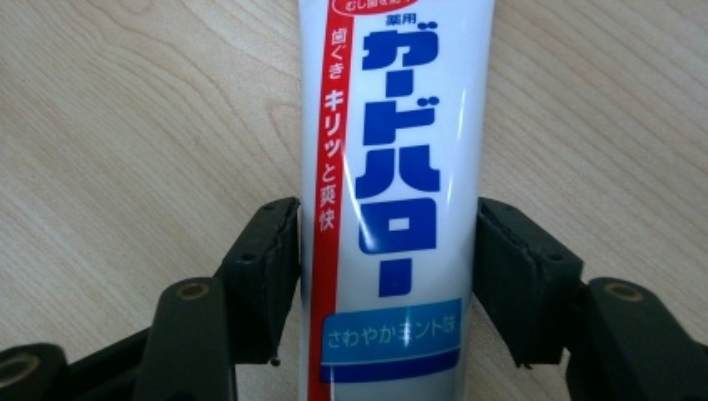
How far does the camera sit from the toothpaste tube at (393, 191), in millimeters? 85 millimeters
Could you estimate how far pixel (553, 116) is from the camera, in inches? 4 inches
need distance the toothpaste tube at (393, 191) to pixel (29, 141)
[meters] 0.12 meters
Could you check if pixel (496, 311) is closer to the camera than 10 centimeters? yes
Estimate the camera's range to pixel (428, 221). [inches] 3 inches
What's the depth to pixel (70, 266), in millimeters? 115 millimeters
